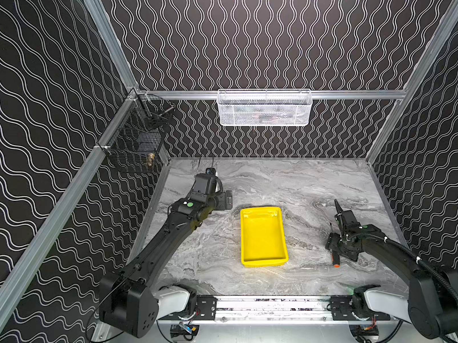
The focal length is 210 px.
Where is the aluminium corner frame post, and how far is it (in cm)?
(389, 127), 106.7 cm
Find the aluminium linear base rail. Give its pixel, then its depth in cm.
(229, 309), 76.9 cm
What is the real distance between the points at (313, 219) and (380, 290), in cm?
40.5
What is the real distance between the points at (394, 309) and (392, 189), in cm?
68.9
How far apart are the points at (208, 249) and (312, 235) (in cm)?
45.0
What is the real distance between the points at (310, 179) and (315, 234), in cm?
31.2
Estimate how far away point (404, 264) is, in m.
0.485
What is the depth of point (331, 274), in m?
0.837
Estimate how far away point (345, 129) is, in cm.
112.5
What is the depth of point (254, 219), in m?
0.998
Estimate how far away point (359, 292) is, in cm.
67.6
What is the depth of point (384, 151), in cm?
114.0
